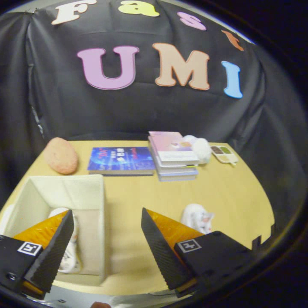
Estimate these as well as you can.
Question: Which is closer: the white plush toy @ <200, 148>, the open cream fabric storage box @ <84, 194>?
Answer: the open cream fabric storage box

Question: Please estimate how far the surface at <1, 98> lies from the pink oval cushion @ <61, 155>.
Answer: 52.2 cm

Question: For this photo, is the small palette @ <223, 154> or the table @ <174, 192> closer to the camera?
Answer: the table

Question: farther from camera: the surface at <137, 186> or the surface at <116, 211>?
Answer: the surface at <137, 186>

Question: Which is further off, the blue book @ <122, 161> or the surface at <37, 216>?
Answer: the blue book @ <122, 161>

